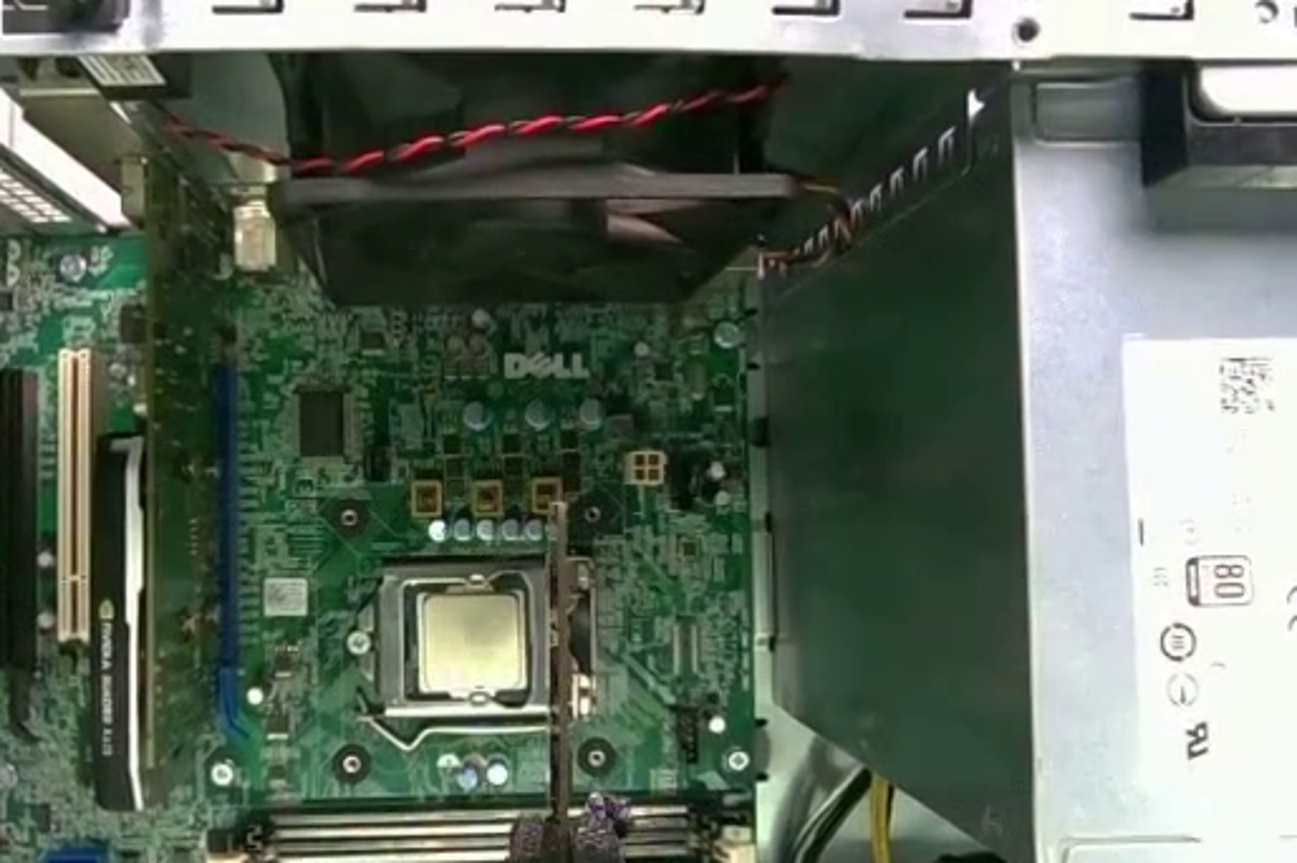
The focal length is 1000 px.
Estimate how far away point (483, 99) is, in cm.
16.9
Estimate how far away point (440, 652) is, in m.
0.304
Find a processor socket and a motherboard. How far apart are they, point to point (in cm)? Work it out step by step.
Processor socket: pixel (463, 629), depth ≈ 30.4 cm
Motherboard: pixel (266, 510), depth ≈ 30.9 cm
Difference in the image plane ≈ 7.1 cm
Depth difference = 30.9 - 30.4 = 0.5 cm
Distance = √(difference in the image plane² + depth difference²) = √(7.1² + 0.5²) = 7.1 cm
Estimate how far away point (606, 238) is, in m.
0.214
